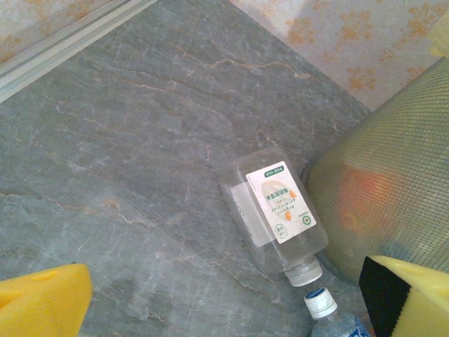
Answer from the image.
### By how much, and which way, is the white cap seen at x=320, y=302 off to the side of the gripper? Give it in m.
Right: 0.106 m.

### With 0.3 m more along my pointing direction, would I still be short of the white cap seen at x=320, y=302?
No.

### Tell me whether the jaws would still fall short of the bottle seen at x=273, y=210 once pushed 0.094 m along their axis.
Yes.

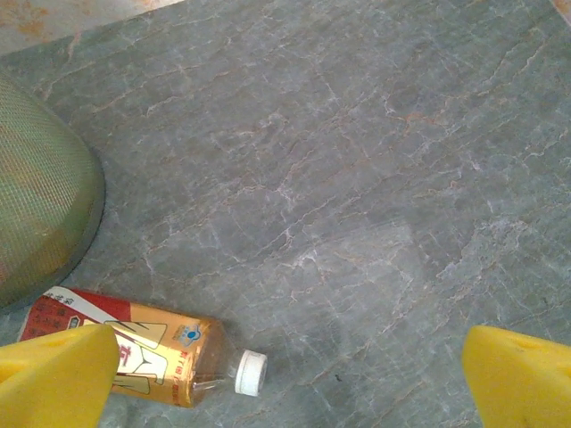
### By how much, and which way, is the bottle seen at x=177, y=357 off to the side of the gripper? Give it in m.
Left: 0.079 m.

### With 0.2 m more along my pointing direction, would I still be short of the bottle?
No.

